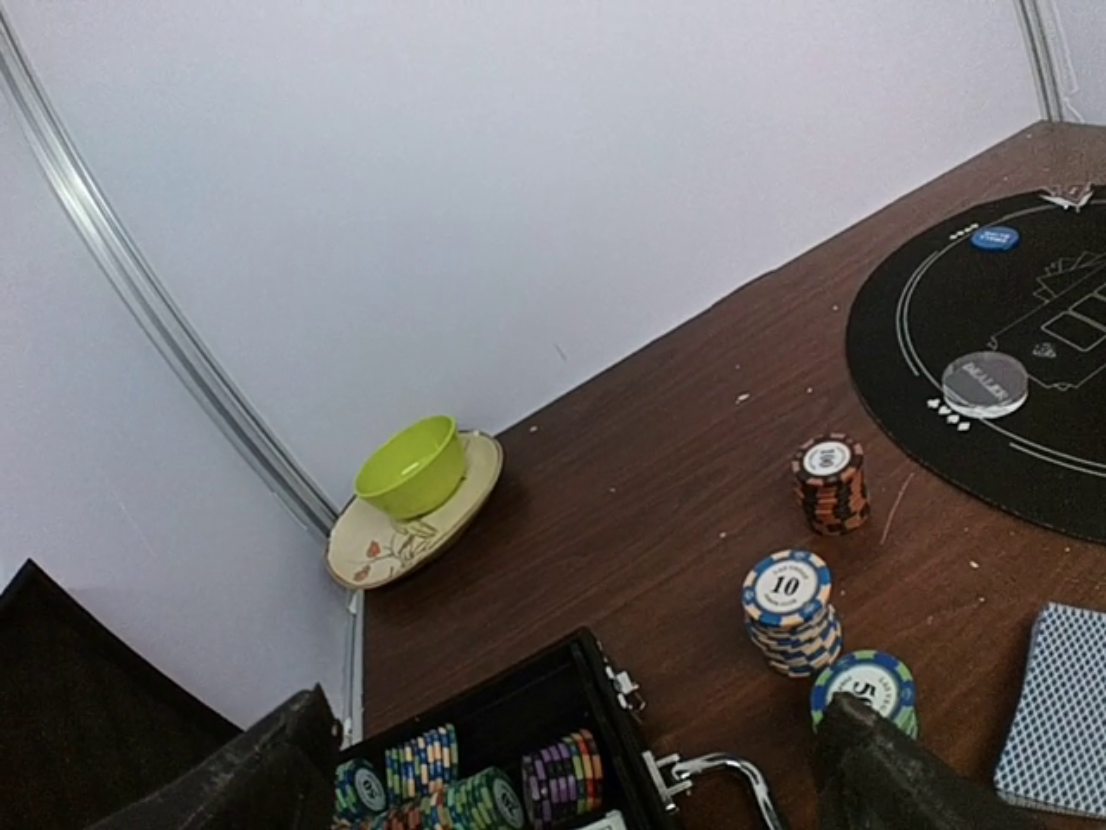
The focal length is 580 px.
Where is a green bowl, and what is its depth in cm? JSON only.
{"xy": [401, 493], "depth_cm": 47.6}
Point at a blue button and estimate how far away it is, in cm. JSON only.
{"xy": [996, 237], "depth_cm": 42.9}
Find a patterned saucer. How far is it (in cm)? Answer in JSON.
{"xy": [374, 549], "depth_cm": 51.2}
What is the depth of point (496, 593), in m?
0.402
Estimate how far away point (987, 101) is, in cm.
58.5
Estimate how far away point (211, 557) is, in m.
0.399
